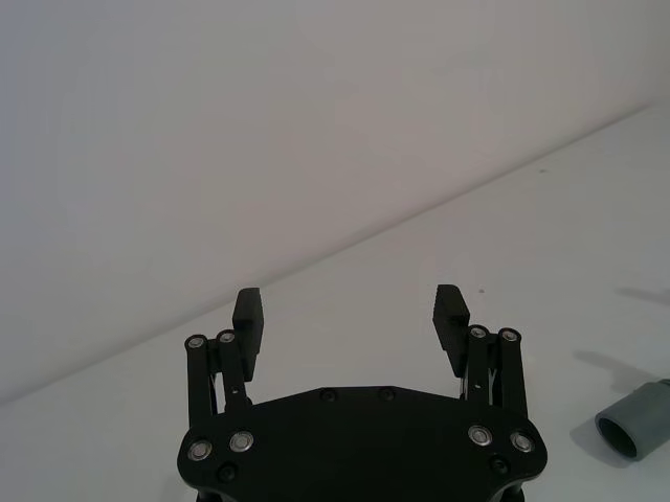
(1) Could you estimate how far the spot at pixel (68, 483) is from the camera?
Solution: 237 mm.
(2) Any idea how far the spot at pixel (25, 317) is from the spot at pixel (67, 224)?
Solution: 82 mm.
(3) The spot at pixel (172, 304) and the spot at pixel (536, 105): distance?
Solution: 457 mm.
(4) what depth is the spot at pixel (172, 304) at
Solution: 364 mm.
(5) From the camera's point of view, which is nearer: the spot at pixel (557, 267) or the spot at pixel (67, 224)?
Solution: The spot at pixel (67, 224).
(6) If I drew a straight line from the spot at pixel (68, 483) to the spot at pixel (570, 254), how long would it be?
Solution: 409 mm.
(7) Is it the case that the spot at pixel (570, 254) lies farther from the camera than the spot at pixel (536, 105)?
Solution: No.
(8) Can you tell how far the spot at pixel (25, 317) is from the camera?
Solution: 310 mm.
